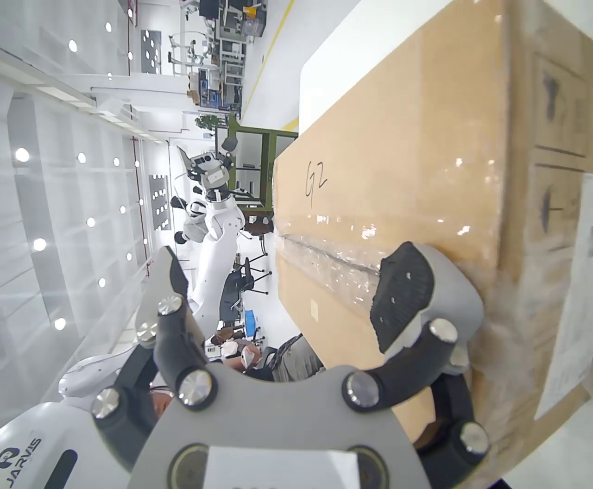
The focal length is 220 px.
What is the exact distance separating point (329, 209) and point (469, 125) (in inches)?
4.55

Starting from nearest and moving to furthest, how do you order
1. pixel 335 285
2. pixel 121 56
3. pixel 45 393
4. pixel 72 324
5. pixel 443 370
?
pixel 443 370, pixel 335 285, pixel 45 393, pixel 72 324, pixel 121 56

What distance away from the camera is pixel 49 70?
359.1 centimetres

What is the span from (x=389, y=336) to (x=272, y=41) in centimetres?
420.6

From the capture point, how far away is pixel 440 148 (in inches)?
3.52

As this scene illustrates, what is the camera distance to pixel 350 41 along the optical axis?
0.39m

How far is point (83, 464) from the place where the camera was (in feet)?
0.98

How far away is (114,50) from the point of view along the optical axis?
16.520 ft

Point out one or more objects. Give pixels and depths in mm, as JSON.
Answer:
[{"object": "white label", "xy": [278, 469], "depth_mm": 43}, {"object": "grey metal plate", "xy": [278, 408], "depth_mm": 54}]

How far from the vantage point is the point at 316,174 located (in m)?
0.21

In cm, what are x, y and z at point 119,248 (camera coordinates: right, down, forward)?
(-425.5, 21.6, 571.5)

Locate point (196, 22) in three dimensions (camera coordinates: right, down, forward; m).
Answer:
(-2.014, -5.032, 4.794)

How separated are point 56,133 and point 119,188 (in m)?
1.88

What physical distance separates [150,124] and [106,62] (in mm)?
1595

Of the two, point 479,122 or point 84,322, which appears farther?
point 84,322

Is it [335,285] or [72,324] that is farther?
[72,324]

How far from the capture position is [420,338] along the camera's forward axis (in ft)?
0.22

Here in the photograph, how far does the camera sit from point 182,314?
0.08 metres
